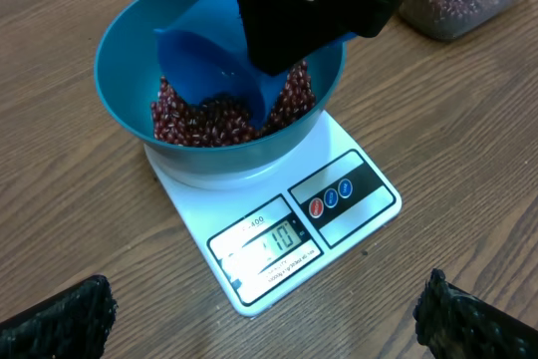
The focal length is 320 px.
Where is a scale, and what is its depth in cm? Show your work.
Location: (276, 217)
Endpoints: (192, 236), (352, 140)
Size in the image = √((352 − 192)² + (236 − 140)²) = 187 px
Real size ≈ 15.0 cm
Distance from the camera = focal length × real size ÷ size in the image = 320 × 15.0 ÷ 187 = 25.7 cm
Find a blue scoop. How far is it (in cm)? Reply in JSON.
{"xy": [207, 69], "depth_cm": 20.6}
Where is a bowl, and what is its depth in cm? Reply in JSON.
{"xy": [126, 63], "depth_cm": 24.0}
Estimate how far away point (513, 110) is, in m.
0.309
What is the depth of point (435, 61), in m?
0.341
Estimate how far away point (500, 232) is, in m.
0.255
